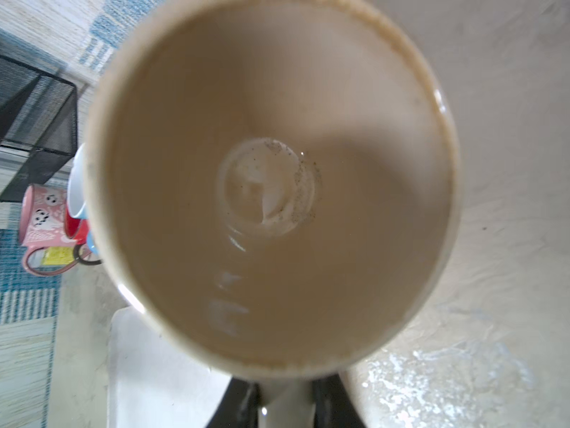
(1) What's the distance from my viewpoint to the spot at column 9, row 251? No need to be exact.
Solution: about 60 cm
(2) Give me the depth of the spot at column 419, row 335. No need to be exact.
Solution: about 16 cm
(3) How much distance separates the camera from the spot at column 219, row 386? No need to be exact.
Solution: about 25 cm
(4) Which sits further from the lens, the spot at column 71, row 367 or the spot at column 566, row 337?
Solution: the spot at column 71, row 367
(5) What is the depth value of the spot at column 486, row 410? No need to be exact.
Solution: about 14 cm
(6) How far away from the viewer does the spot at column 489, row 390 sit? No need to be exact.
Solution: about 14 cm
